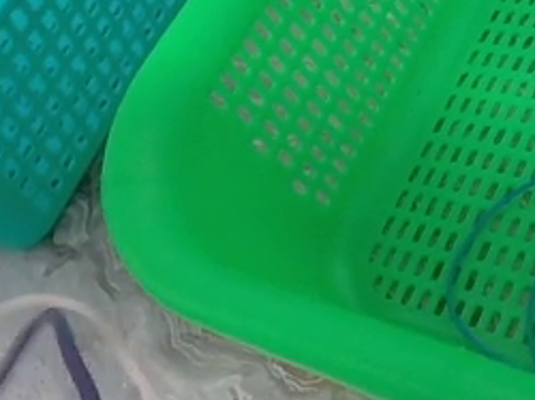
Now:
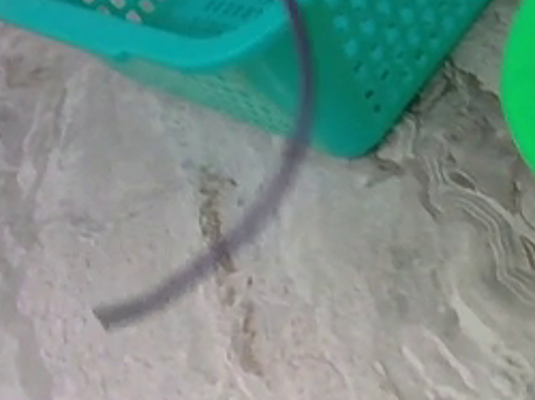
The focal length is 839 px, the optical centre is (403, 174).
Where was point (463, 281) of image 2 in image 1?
[142, 355]
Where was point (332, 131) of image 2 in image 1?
[0, 227]
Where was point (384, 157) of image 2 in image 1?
[59, 242]
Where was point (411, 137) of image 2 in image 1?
[85, 218]
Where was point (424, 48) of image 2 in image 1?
[81, 131]
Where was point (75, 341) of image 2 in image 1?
out of view
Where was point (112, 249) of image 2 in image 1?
out of view
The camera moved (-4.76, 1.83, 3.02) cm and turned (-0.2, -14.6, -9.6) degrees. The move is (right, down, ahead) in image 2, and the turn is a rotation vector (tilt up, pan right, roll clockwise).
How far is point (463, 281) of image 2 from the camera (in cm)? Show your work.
In image 1: (142, 355)
Lens distortion: small
Without the rotation = (142, 355) rotated by (0.2, 14.6, 9.6) degrees = (338, 317)
Parallax in x = 338 - 463 = -125 px
Pixels from centre = 338 - 403 = -65 px
Depth = (focal length * move right - pixels from centre * move ahead) / parallax = (839 * (-4.76) - (-65) * 3.02) / (-125) = (-3993.64 - (-196.3)) / (-125) = -3797.34 / (-125) = 30.4 cm
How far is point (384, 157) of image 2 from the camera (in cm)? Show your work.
In image 1: (59, 242)
Lens distortion: small
Without the rotation = (59, 242) rotated by (0.2, 14.6, 9.6) degrees = (283, 197)
Parallax in x = 283 - 384 = -101 px
Pixels from centre = 283 - 403 = -120 px
Depth = (focal length * move right - pixels from centre * move ahead) / parallax = (839 * (-4.76) - (-120) * 3.02) / (-101) = (-3993.64 - (-362.4)) / (-101) = -3631.24 / (-101) = 36.0 cm
